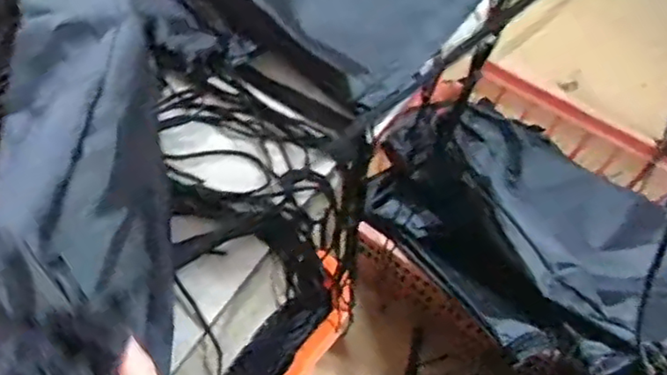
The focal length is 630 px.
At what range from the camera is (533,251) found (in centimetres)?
88.1

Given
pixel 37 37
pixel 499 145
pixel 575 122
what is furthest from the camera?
pixel 575 122

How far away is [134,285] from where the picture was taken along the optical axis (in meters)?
0.403

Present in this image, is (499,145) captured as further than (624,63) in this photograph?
No

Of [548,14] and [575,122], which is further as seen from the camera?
[548,14]

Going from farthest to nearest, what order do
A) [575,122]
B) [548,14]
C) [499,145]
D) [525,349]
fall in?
[548,14], [575,122], [499,145], [525,349]

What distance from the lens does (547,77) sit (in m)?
1.512

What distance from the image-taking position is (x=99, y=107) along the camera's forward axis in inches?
12.10

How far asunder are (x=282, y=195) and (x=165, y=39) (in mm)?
177

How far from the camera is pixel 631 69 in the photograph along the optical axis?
140.6 cm

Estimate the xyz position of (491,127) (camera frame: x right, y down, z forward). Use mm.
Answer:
(245, -93, 989)

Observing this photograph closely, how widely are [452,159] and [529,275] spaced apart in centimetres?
19.4

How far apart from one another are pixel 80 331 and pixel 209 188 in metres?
0.266

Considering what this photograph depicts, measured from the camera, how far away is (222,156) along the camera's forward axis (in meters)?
0.524

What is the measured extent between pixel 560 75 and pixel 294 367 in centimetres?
99.0

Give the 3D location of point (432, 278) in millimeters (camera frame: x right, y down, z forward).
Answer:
(144, 133, 919)

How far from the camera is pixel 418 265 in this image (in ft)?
3.044

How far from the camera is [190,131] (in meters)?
0.532

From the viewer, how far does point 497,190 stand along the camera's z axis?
887 mm

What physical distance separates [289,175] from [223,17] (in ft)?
0.508

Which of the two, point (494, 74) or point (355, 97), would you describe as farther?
point (494, 74)

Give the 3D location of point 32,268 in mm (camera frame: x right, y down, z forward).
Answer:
(-120, 32, 248)

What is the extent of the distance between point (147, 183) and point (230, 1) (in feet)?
0.590
